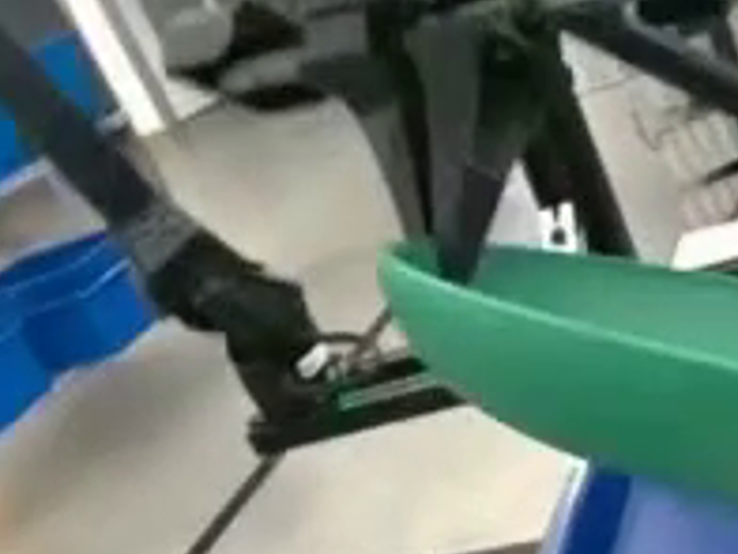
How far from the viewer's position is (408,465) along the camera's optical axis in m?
2.934

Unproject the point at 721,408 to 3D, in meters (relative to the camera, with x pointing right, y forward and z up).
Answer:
(0.068, 0.226, -0.025)

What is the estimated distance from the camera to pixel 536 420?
0.258 m

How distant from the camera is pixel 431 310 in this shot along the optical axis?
0.909 ft

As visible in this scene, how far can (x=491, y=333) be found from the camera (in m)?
0.259

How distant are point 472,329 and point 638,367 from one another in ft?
0.140

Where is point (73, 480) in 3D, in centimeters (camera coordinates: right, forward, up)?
(-89.6, 401.7, -64.4)

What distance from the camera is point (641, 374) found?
233 mm

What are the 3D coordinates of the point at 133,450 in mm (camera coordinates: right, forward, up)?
(-719, 4043, -556)

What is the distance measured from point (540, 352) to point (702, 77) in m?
0.434

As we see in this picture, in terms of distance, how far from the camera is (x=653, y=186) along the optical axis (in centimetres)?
314.2

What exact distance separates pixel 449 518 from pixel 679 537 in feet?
6.852

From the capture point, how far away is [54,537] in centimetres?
365.1

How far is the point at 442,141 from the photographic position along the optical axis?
1.238 ft

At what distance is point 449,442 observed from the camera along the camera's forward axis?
2.928 meters

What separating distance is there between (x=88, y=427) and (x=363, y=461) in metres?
1.606

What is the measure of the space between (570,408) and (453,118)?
5.87 inches
